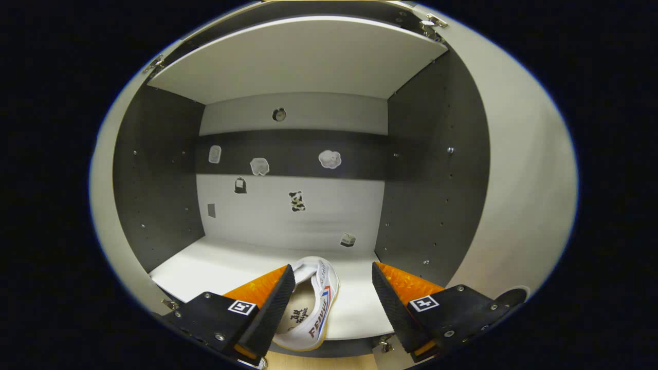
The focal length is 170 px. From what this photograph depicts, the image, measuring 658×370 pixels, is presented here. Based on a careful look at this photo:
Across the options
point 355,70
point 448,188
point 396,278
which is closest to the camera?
point 396,278

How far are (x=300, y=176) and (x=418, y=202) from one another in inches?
9.97

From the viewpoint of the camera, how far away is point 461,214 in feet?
0.441

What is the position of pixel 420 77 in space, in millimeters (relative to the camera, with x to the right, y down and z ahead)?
(151, -210, 180)

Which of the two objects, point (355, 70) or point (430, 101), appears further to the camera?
point (355, 70)

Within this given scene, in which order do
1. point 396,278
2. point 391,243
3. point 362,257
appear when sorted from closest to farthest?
point 396,278
point 391,243
point 362,257

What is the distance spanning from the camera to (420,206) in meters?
0.223

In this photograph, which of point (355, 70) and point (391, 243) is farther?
point (391, 243)

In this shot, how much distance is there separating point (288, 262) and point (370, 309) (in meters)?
0.225

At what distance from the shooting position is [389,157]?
347mm

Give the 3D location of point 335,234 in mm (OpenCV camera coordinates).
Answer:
(14, 128, 399)

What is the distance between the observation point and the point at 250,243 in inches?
15.52

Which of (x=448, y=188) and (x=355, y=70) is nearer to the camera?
(x=448, y=188)

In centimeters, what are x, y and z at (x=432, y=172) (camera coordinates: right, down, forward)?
(14.2, -2.6, 19.6)

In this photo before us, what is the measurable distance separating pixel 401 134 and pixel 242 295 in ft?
1.166

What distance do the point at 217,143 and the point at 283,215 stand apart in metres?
0.276

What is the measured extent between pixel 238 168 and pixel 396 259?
419mm

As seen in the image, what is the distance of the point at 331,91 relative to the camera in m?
0.324

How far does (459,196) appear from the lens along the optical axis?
0.139 meters

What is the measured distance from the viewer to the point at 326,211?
0.387 metres

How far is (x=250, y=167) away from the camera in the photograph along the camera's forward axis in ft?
1.167

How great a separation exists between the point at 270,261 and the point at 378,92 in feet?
1.689

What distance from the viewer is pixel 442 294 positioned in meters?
0.060
